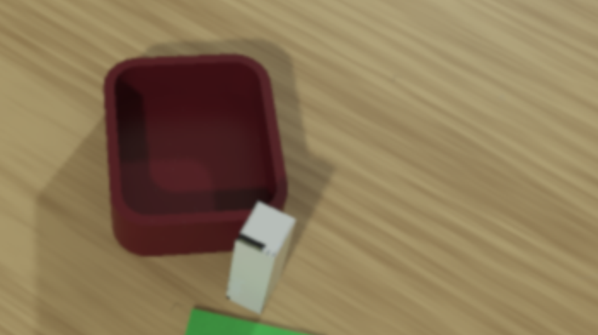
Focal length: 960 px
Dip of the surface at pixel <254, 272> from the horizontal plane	90 degrees
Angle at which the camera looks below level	56 degrees
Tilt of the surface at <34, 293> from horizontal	0 degrees
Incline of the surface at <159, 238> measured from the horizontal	90 degrees
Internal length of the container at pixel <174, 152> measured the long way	3 inches
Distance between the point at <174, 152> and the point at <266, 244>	3 inches
